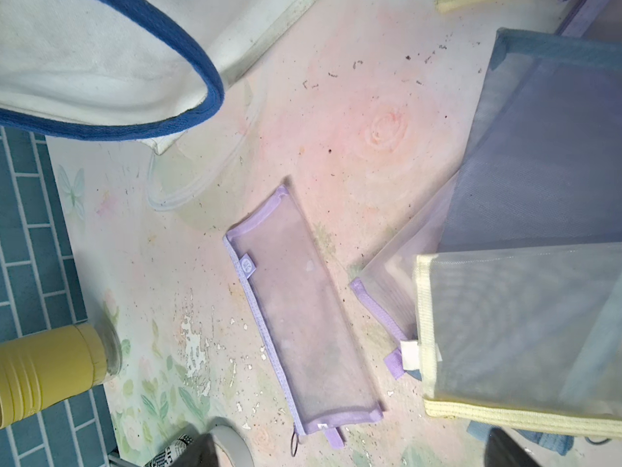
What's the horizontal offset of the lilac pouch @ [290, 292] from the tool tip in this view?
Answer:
Probably 5.8 cm to the left.
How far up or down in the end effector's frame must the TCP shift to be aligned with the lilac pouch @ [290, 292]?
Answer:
You'd move 10.5 cm down.
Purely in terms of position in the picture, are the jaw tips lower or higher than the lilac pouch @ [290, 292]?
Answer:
The jaw tips are lower in the picture.
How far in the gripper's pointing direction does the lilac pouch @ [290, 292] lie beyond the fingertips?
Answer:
Still 23.9 cm.
